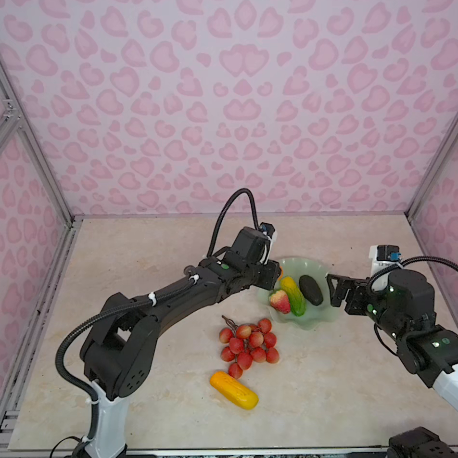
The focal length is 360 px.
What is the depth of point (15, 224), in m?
0.989
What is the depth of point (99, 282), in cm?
106.9
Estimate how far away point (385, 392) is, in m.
0.860
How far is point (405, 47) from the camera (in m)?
0.868
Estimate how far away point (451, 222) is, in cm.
108.4
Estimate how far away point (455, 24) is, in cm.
82.9
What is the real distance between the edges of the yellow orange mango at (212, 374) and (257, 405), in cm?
12.4
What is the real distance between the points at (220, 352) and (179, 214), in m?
0.538
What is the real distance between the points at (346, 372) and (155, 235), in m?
0.697
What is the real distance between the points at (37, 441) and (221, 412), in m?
0.411
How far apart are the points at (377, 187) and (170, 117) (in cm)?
71.0
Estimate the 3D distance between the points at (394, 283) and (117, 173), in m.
0.868
